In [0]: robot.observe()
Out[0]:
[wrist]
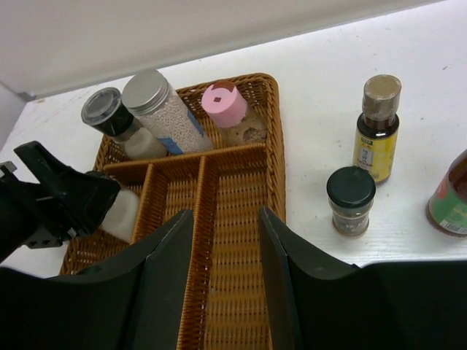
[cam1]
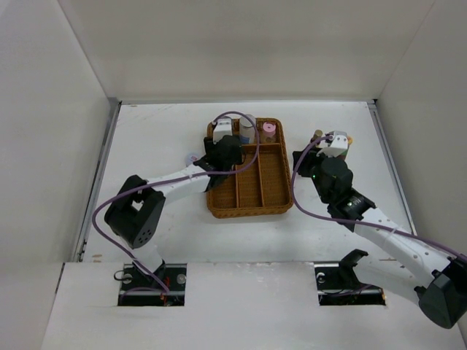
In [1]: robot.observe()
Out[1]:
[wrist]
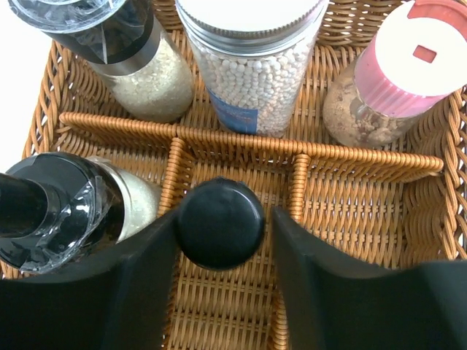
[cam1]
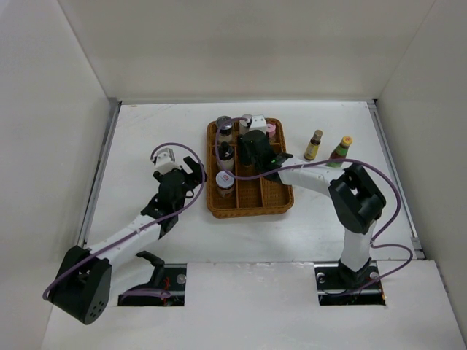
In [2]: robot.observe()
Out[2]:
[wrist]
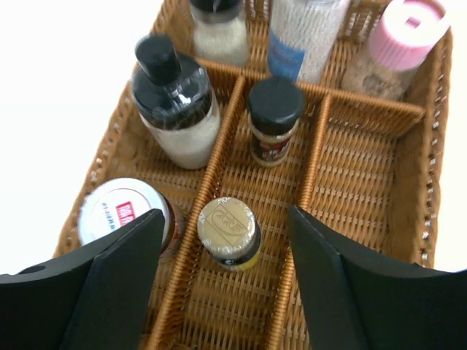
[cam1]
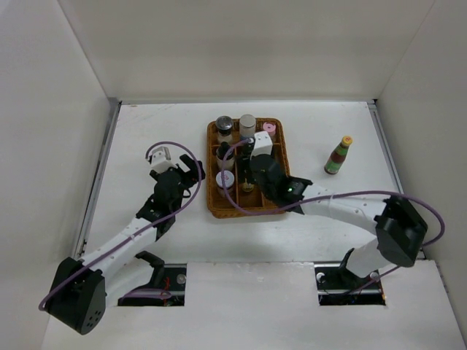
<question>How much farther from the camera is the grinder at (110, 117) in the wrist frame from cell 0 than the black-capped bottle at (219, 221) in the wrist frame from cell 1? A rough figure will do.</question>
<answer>237 mm</answer>
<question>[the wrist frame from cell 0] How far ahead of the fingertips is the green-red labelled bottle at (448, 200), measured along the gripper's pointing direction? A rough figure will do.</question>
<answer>Approximately 64 mm</answer>
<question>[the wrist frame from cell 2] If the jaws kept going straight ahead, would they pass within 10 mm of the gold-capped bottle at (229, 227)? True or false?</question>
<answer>False</answer>
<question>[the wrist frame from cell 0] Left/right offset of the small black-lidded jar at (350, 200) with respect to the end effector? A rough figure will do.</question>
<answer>Right: 105 mm</answer>
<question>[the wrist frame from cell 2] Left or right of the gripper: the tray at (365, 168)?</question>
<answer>Right</answer>
